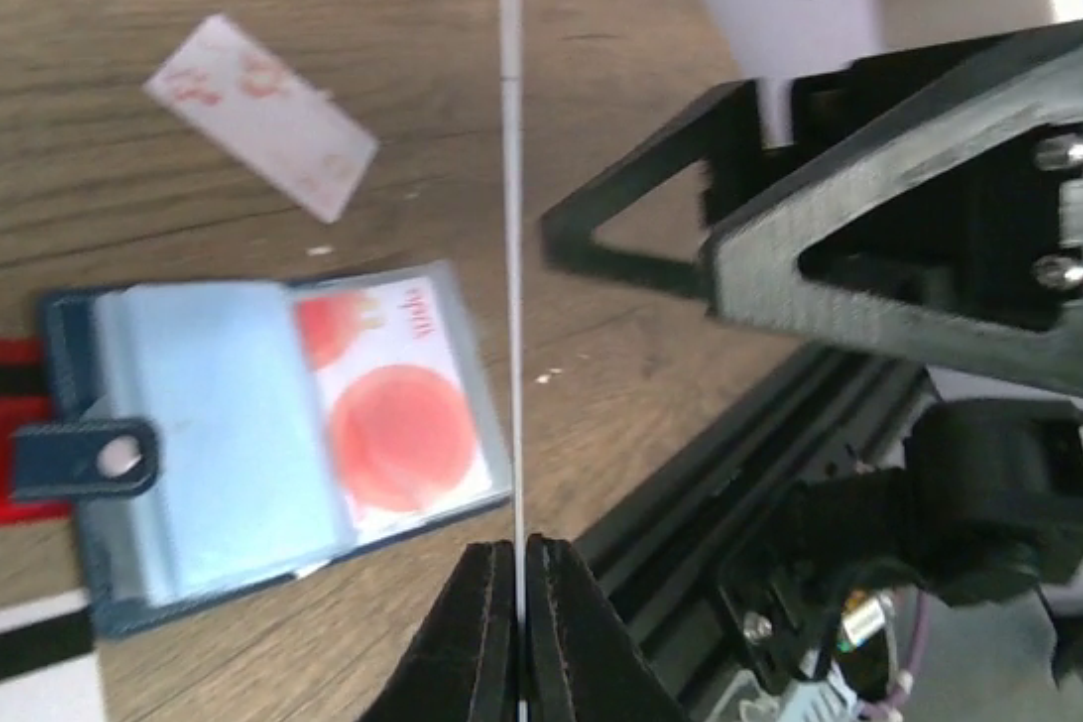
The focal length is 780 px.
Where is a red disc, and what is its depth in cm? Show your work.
Pixel: (403, 431)
Edges: (389, 368), (417, 508)
Size in the image = sqrt((417 - 389)^2 + (508 - 368)^2) = 143 px
True size ≈ 5.2 cm
Distance from the camera = focal length * true size / size in the image = 780 * 5.2 / 143 = 28.4 cm
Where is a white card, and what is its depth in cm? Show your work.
Pixel: (223, 80)
Edges: (178, 49), (359, 181)
Size in the image = sqrt((359 - 178)^2 + (181 - 49)^2) = 224 px
True size ≈ 8.6 cm
Distance from the camera = focal length * true size / size in the image = 780 * 8.6 / 224 = 29.9 cm
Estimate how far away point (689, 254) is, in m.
0.497
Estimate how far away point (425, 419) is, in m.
0.289
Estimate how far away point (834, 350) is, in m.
0.583
